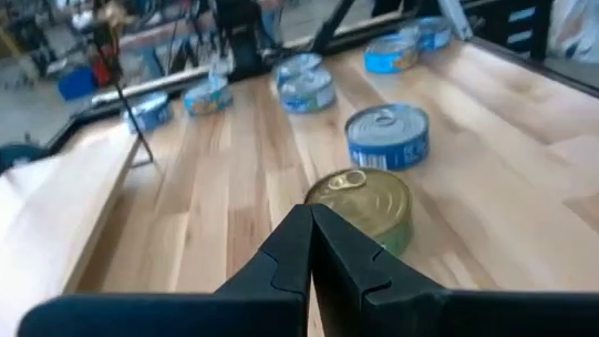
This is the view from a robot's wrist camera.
Next: the spot at x=463, y=285 or the spot at x=165, y=164, which is closer to the camera?
the spot at x=463, y=285
Quick one: depth of the spot at x=111, y=269?
33.5 centimetres
Need depth of the spot at x=34, y=113 from the camera.
362.9 centimetres
If I'm looking through this camera, how far away is the spot at x=466, y=293?
3.7 centimetres
Estimate how far from the lens the spot at x=30, y=208 is.
37.5 centimetres
Is the spot at x=338, y=111 in excess of 90 centimetres from the lens? Answer yes or no.
no
